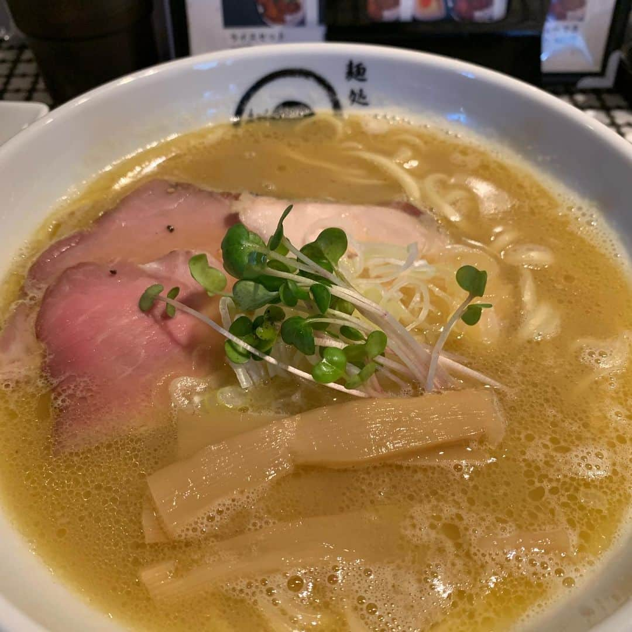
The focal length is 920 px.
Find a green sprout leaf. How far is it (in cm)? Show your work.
Position in the image: (241, 251)
Edge pixels: (240, 223), (243, 278)
Apparent size = √((243 − 240)² + (278 − 223)²) = 55 px
True size ≈ 1.6 cm
Distance = focal length × true size ÷ apparent size = 920 × 1.6 ÷ 55 = 26.8 cm
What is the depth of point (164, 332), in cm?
28.7
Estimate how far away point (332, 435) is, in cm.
25.9
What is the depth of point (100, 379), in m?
0.278
